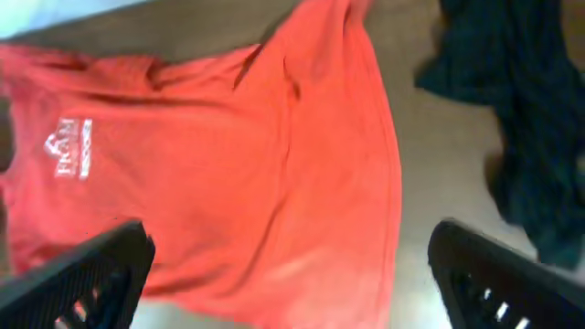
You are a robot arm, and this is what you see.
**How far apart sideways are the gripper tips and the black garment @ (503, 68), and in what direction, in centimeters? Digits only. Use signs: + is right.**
26.0

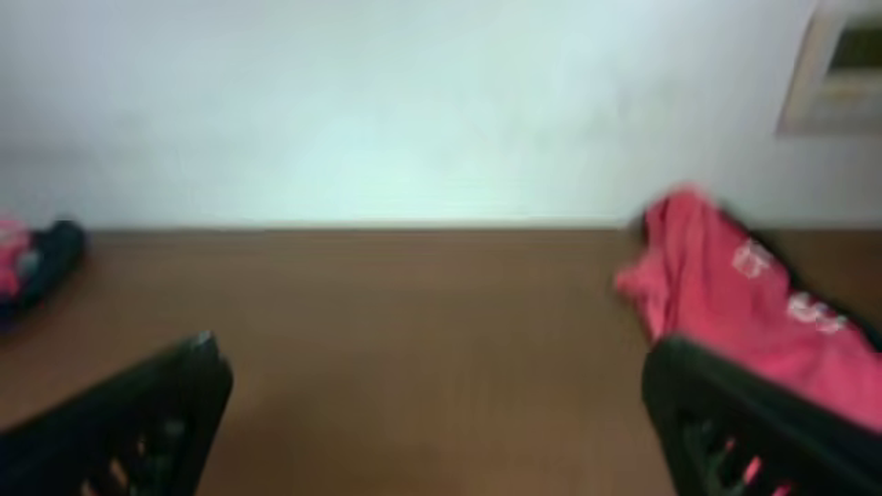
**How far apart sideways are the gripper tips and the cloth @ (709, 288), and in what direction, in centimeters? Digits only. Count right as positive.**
26.9

